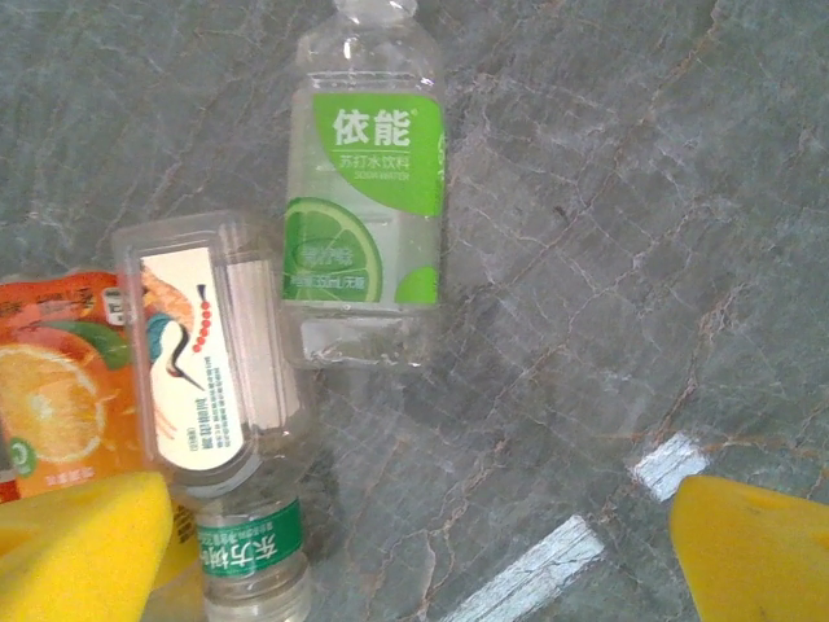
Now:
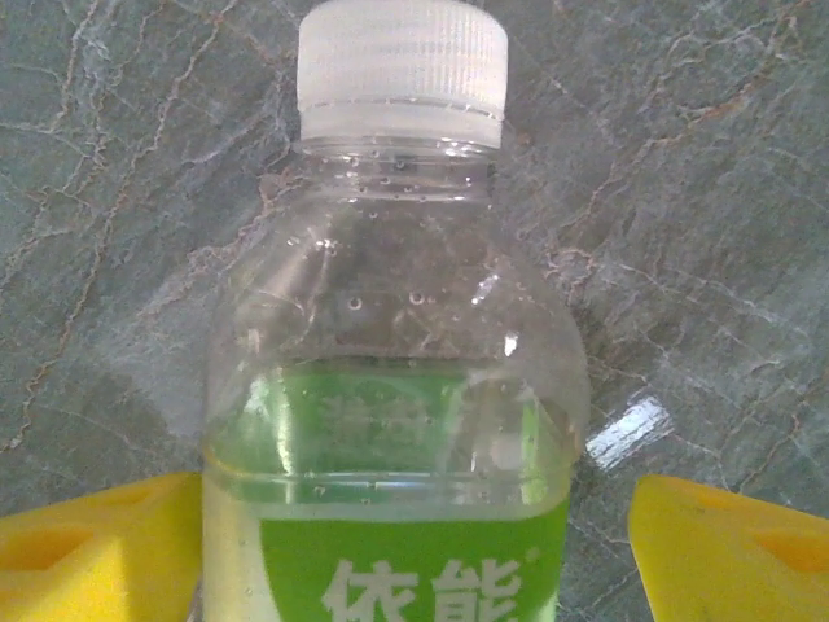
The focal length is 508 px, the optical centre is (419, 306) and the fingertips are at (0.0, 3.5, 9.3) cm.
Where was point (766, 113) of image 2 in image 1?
[575, 4]
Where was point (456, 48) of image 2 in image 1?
out of view
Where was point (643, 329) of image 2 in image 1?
[526, 114]
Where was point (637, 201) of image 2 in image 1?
[516, 49]
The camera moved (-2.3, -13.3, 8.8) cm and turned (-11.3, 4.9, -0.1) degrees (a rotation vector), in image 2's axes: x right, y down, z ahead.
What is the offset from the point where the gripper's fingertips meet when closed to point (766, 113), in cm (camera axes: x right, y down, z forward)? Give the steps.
Match in image 1: (575, 4)
Lens distortion: small
Without the rotation = (575, 4) rotated by (11.3, -4.9, 0.1) degrees = (549, -141)
Shift in y = -141 - 113 = -254 px
Pixels from centre = -141 - 306 = -447 px
Depth = (focal length * move down - pixels from centre * move ahead) / shift = (508 * (-13.3) - (-447) * 8.8) / (-254) = (-6756.4 - (-3933.6)) / (-254) = -2822.8 / (-254) = 11.1 cm
Right of the camera = (x - centre x) * depth / focal length = (766 - 419) * 11.1 / 508 = 7.6 cm
Down from the camera = (y - centre y) * depth / focal length = (113 - 306) * 11.1 / 508 = -4.2 cm
From the fingertips = (right, down, depth) - fingertips = (7.6, -4.2, 11.1) - (0.0, 3.5, 9.3) = (7.6, -7.7, 1.8) cm
Between the fingers? no
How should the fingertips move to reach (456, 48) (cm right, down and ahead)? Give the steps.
Match in image 1: out of view, so can't triangulate
Estimated depth: about 7.9 cm
Right of the camera = (x - centre x) * depth / focal length = (456 - 419) * 7.9 / 508 = 0.6 cm
Down from the camera = (y - centre y) * depth / focal length = (48 - 306) * 7.9 / 508 = -4.0 cm
From the fingertips = (right, down, depth) - fingertips = (0.6, -4.0, 7.9) - (0.0, 3.5, 9.3) = (0.6, -7.5, -1.4) cm
Between the fingers? no
